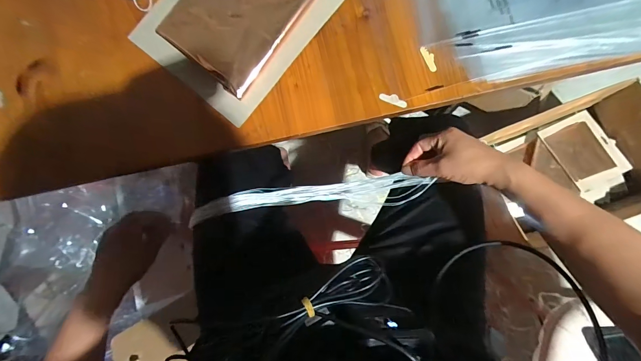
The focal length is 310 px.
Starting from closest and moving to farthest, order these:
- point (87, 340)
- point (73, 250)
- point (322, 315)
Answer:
point (322, 315) → point (87, 340) → point (73, 250)

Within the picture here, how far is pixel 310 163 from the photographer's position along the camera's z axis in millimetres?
1001

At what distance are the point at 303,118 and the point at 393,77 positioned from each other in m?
0.098

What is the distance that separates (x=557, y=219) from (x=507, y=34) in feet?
0.622

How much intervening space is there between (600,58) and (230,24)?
0.354 meters

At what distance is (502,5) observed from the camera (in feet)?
0.984

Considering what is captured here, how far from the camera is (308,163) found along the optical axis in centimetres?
99.9

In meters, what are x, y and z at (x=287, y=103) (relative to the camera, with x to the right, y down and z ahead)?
(-0.033, -0.078, 0.317)

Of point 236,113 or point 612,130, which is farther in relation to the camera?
point 612,130

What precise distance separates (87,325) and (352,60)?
1.296 feet

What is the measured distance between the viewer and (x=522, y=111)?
867mm

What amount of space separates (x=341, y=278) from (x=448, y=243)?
0.214 metres

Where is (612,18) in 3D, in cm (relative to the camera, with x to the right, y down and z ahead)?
(26.9, -14.9, 28.9)

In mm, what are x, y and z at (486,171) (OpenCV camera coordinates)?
(193, -10, 364)

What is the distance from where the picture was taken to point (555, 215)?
31.8cm

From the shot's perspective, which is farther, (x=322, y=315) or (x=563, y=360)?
(x=563, y=360)

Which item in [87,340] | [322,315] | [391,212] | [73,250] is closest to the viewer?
[322,315]

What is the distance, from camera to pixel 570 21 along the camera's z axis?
29.2 centimetres

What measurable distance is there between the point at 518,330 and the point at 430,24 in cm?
93.5

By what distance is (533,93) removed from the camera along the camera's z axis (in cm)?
83.0

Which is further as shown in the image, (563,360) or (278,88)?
(563,360)

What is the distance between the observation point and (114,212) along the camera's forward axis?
855 millimetres

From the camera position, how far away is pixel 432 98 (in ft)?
1.008
